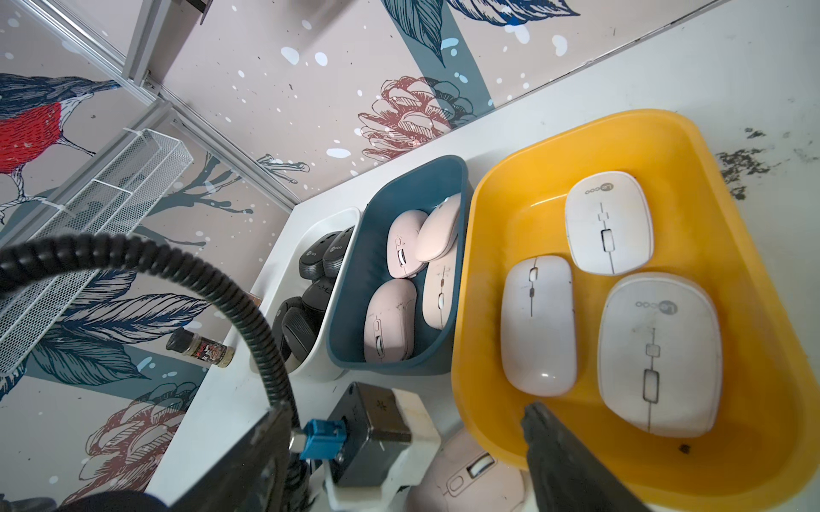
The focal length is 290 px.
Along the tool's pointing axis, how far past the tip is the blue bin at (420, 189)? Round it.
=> Approx. 13 inches
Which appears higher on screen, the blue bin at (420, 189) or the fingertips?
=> The blue bin at (420, 189)
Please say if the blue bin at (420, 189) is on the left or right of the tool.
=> Right
